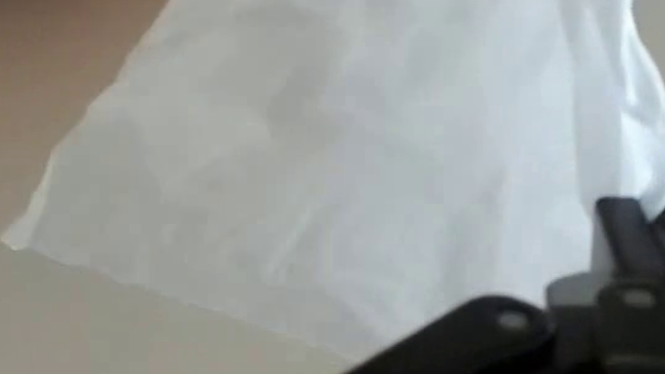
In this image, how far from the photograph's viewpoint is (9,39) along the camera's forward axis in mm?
728

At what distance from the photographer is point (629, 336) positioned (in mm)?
113

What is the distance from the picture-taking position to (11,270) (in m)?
0.658

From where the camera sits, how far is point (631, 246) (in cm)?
13.9

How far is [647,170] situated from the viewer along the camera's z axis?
0.160 metres

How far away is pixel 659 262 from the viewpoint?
5.26 inches

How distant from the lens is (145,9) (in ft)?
2.284

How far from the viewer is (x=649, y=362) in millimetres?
99
